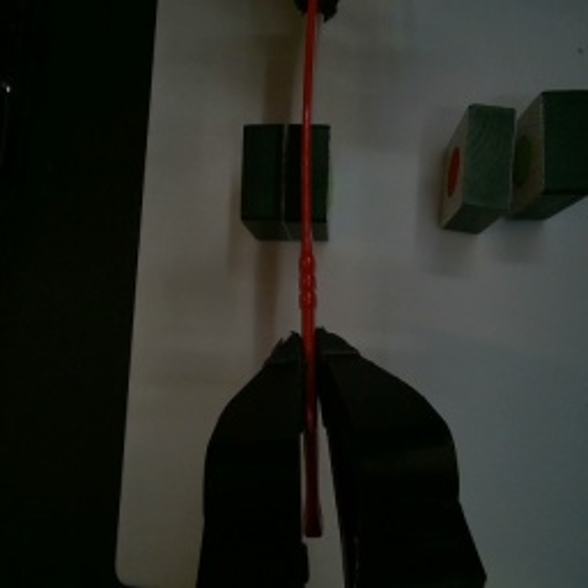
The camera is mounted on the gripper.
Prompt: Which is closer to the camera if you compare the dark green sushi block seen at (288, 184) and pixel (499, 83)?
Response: The dark green sushi block seen at (288, 184)

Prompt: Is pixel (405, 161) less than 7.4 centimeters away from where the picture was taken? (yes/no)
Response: No

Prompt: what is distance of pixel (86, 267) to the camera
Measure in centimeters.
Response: 18.4 centimeters

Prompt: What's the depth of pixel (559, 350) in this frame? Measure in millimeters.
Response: 161 millimeters

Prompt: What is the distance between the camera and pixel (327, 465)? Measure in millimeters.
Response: 168 millimeters

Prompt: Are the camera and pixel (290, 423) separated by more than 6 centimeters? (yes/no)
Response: Yes

